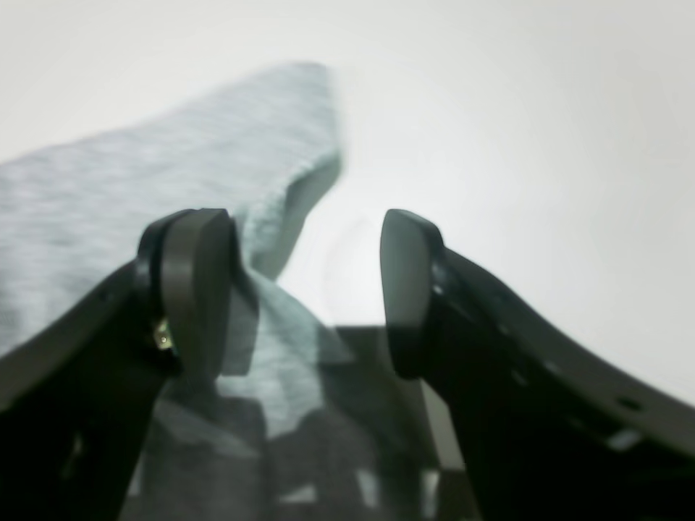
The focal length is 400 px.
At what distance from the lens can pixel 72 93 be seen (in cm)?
12.7

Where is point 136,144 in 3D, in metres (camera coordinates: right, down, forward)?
(-0.061, -0.033, 0.110)

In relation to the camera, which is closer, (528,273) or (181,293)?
(181,293)

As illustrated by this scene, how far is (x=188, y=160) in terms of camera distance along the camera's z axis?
0.109m

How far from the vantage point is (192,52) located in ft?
0.411

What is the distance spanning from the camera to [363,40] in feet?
0.400

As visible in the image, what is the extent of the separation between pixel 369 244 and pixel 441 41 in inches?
2.55

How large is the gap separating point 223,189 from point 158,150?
2.3 centimetres

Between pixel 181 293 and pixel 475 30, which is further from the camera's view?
pixel 475 30

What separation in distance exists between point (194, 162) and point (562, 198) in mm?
102

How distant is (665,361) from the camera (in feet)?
0.343

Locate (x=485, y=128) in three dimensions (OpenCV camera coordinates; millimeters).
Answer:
(39, -38, 116)

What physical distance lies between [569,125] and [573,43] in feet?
0.082

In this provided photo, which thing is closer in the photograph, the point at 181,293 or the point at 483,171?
the point at 181,293

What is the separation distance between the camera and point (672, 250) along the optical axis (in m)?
0.108

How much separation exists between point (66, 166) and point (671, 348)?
0.560ft

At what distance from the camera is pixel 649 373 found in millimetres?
105

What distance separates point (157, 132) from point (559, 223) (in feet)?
0.380

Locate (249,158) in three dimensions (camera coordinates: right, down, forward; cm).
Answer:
(-2.8, -2.8, 11.0)

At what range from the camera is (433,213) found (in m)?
0.115

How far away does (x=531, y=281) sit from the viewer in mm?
110
